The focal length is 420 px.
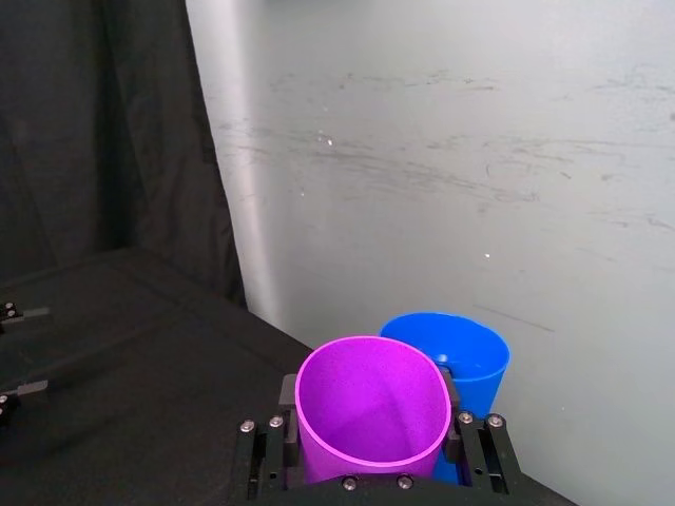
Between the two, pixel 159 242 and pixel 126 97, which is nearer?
pixel 126 97

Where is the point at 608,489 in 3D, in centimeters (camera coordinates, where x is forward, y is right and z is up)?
(61.3, 40.4, -35.2)

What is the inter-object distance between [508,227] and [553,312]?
0.135 m

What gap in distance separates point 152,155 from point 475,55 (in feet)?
2.066

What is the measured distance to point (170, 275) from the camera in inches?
27.24

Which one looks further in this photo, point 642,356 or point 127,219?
point 127,219

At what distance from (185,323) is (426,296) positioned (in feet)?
1.316

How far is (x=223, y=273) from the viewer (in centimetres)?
96.3

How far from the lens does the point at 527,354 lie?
62.9 cm

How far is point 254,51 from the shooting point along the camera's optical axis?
826mm

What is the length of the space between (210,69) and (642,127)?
0.785 meters

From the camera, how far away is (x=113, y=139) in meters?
0.768

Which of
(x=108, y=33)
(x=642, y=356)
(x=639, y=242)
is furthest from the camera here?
(x=108, y=33)

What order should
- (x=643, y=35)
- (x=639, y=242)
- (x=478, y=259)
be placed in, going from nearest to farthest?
(x=643, y=35) → (x=639, y=242) → (x=478, y=259)

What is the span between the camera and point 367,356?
163mm

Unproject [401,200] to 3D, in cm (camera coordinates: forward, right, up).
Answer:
(70.0, 10.9, 8.9)

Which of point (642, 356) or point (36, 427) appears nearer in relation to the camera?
point (36, 427)

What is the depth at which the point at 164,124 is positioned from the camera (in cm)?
82.7

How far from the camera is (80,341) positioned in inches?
20.67

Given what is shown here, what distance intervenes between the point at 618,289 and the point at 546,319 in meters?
0.106

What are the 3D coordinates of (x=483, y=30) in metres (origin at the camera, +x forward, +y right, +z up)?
(0.524, 0.187, 0.285)

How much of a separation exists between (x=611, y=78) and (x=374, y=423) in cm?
47.9

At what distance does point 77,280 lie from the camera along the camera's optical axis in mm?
687
